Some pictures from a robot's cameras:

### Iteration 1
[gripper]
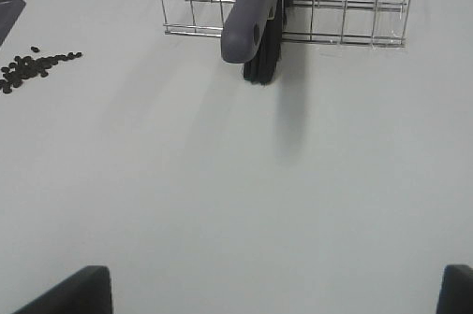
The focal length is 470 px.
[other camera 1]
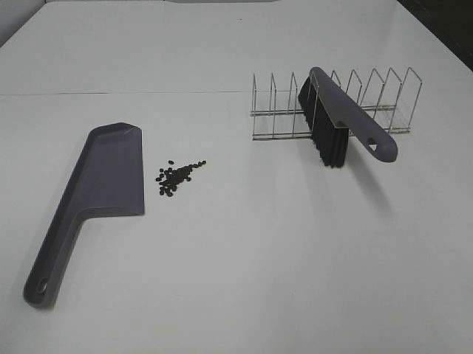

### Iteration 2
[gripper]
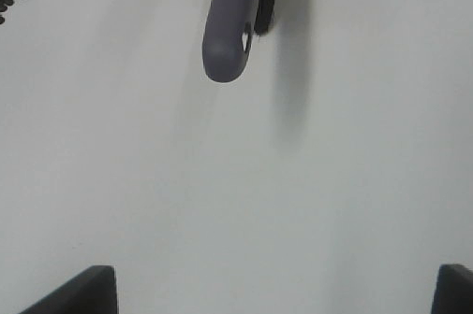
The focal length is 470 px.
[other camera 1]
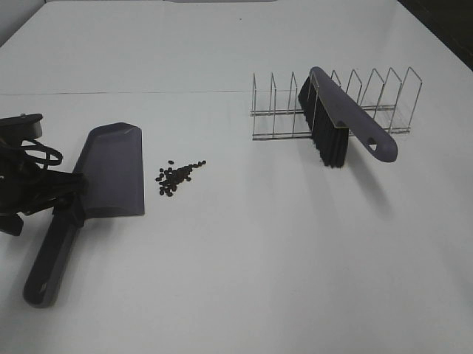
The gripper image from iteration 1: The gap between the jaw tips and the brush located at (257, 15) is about 302 millimetres.
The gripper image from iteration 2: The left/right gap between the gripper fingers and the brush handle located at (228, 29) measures 24 millimetres to the left.
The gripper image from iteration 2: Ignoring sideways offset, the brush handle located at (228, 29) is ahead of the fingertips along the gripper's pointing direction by 196 millimetres.
